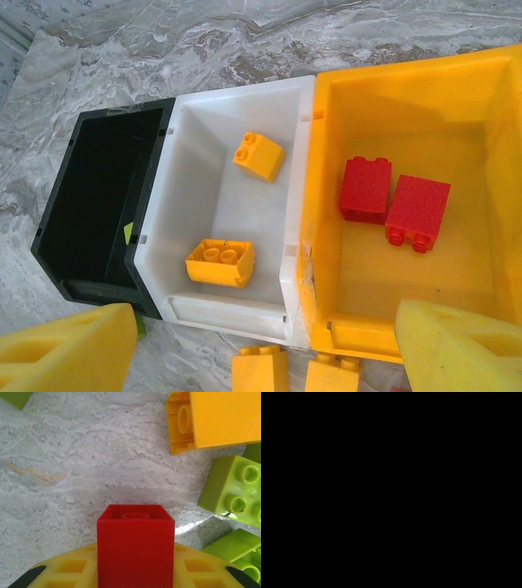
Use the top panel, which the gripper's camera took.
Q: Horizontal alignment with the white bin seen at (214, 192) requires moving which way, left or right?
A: Left
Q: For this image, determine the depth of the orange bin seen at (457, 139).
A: ~0.241 m
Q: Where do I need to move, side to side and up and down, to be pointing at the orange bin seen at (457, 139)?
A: 0.148 m to the right, then 0.009 m up
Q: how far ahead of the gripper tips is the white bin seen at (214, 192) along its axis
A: ~0.208 m
